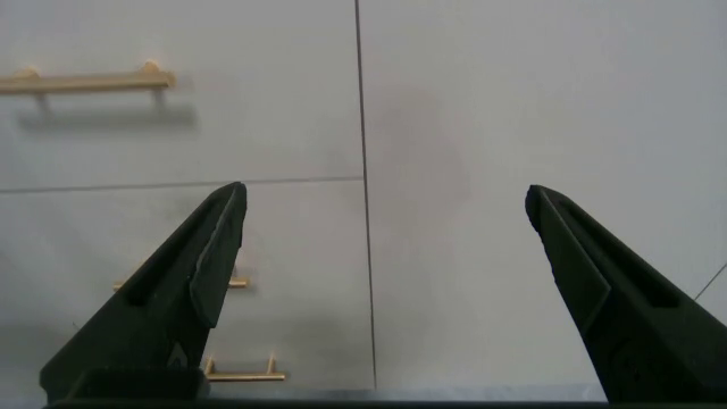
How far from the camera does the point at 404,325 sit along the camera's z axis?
568 mm

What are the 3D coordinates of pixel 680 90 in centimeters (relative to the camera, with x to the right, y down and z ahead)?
(28.1, -9.9, 32.2)

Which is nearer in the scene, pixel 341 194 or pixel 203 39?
pixel 203 39

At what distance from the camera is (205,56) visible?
277 mm

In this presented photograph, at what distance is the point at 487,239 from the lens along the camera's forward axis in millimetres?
441

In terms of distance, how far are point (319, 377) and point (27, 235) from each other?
1.621 feet

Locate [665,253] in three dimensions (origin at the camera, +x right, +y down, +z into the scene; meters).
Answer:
(0.407, 0.068, 0.490)

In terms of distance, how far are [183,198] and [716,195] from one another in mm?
588

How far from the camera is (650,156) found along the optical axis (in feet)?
1.219

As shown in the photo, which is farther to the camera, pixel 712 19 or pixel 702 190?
pixel 702 190

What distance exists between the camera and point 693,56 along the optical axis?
0.985 feet

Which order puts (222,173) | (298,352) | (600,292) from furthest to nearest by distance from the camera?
(298,352), (222,173), (600,292)

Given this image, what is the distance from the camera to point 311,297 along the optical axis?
498 mm

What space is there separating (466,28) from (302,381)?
65.3 centimetres

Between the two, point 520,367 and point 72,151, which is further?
point 520,367

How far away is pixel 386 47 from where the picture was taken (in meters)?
0.279

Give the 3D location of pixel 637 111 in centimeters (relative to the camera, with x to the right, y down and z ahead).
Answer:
(25.2, -8.3, 33.4)

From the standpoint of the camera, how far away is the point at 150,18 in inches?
10.12

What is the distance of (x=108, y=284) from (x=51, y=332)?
173 millimetres

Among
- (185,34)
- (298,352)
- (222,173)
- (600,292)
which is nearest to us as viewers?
(600,292)

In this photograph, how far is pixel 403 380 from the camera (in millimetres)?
723

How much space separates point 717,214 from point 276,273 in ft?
1.771

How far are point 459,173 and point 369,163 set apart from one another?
0.299 feet
